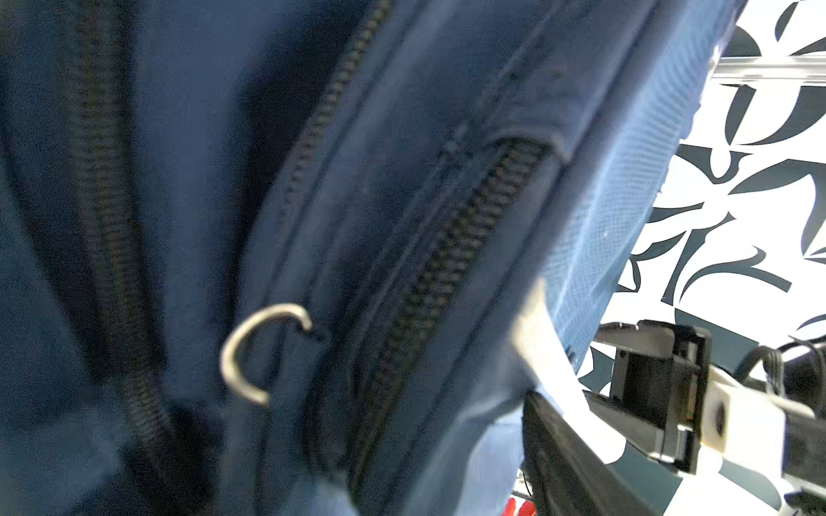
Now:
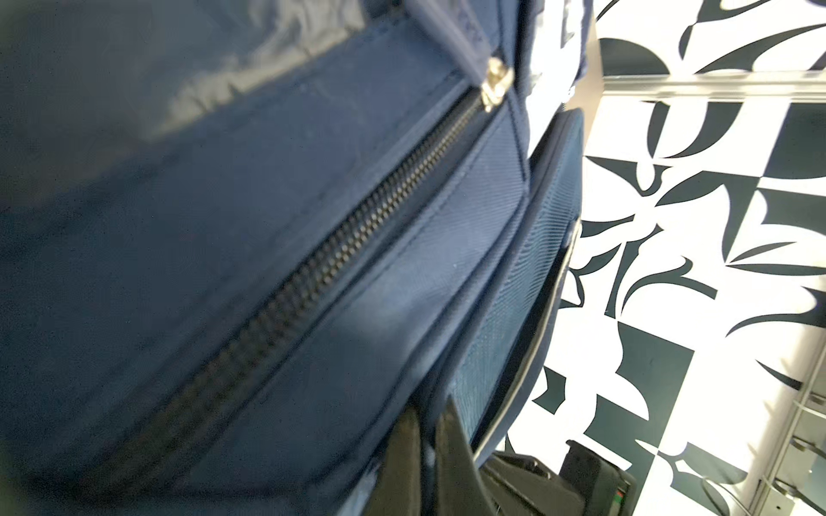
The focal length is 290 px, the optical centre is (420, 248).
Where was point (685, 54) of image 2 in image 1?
[781, 35]
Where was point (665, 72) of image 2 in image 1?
[756, 54]
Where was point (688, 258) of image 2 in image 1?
[761, 249]
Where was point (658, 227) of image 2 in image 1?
[730, 216]
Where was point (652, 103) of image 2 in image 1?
[735, 87]
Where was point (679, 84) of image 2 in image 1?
[770, 67]
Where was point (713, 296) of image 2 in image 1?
[785, 288]
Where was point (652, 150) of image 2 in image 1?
[730, 136]
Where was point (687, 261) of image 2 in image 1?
[759, 251]
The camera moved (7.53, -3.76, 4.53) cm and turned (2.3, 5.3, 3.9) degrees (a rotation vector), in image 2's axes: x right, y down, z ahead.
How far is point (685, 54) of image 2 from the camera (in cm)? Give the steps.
Match in image 1: (781, 35)
Lens distortion: small, but non-square pixels can throw off triangulation
Estimated depth ~ 53.2 cm
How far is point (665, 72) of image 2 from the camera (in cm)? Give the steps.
Match in image 1: (756, 54)
Lens distortion: small, but non-square pixels can throw off triangulation
Estimated depth ~ 59.0 cm
